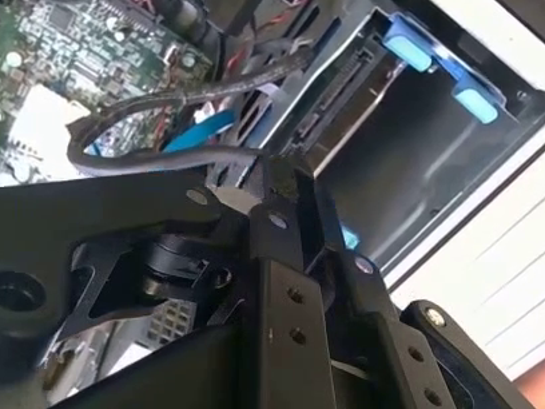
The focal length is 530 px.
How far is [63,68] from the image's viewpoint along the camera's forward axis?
312 mm

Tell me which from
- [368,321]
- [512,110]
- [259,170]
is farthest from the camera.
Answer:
[512,110]

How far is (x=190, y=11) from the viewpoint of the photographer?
302mm

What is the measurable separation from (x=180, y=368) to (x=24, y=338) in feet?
0.072

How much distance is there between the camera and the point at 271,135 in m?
0.200

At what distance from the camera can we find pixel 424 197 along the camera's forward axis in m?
0.222

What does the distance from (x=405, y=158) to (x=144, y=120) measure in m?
0.163

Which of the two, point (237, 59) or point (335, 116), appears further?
point (237, 59)

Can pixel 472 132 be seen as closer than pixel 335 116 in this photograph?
No

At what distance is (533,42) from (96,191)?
0.134 metres

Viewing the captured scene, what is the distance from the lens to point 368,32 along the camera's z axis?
0.575 feet

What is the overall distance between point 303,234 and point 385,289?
28 mm

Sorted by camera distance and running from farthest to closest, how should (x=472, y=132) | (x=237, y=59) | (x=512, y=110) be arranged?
(x=237, y=59), (x=472, y=132), (x=512, y=110)

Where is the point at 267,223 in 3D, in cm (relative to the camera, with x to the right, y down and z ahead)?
(-0.1, 0.4, 11.4)

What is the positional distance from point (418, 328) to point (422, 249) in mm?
95

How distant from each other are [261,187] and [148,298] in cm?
4.2

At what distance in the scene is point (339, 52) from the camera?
179mm

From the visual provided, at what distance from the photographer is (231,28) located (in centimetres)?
11.6

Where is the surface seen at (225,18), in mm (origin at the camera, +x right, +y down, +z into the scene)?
(-10, -40, 115)

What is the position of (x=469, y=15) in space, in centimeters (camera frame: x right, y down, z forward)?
(5.7, -5.5, 15.3)

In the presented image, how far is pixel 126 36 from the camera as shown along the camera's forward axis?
302 mm

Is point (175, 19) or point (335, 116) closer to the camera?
point (335, 116)

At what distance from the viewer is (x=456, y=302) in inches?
17.08
